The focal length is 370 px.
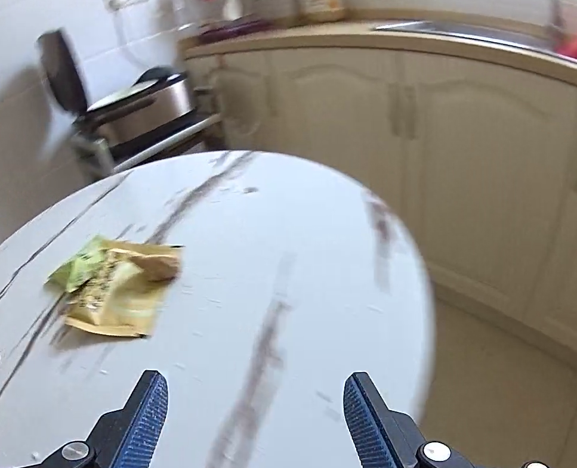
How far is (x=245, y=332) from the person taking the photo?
9.25 inches

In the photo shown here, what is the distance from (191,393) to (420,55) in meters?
0.808

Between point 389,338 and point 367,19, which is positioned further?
point 367,19

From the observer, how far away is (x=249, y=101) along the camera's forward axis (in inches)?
45.84

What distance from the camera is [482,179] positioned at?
2.566 ft

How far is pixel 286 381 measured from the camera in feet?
0.659

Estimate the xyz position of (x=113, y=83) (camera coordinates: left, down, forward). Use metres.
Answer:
(0.577, -0.540, 1.082)

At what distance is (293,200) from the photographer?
36.3 centimetres

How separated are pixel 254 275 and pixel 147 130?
32.54 inches

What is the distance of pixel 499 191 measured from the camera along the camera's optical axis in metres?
0.766

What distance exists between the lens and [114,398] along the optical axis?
202mm

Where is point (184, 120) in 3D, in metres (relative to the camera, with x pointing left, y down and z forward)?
(0.305, -0.352, 1.045)

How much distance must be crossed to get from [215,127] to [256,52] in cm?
28.6

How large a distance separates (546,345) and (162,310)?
3.450 feet

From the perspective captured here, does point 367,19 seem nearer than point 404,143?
No

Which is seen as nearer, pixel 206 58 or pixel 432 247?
pixel 432 247

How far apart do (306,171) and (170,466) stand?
1.073ft

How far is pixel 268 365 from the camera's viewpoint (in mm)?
212

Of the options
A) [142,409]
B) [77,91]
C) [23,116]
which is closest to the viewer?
[142,409]

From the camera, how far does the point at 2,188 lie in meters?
0.895

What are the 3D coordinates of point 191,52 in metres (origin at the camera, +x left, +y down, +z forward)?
(0.334, -0.682, 1.203)

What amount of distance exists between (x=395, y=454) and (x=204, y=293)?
0.720 ft

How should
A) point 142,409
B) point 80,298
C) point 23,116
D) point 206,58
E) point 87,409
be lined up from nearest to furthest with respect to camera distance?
1. point 142,409
2. point 87,409
3. point 80,298
4. point 23,116
5. point 206,58
